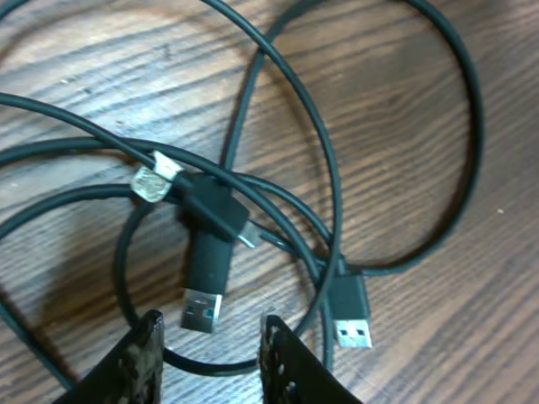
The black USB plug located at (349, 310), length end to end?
About 0.03 m
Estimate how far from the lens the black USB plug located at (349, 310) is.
About 0.13 m
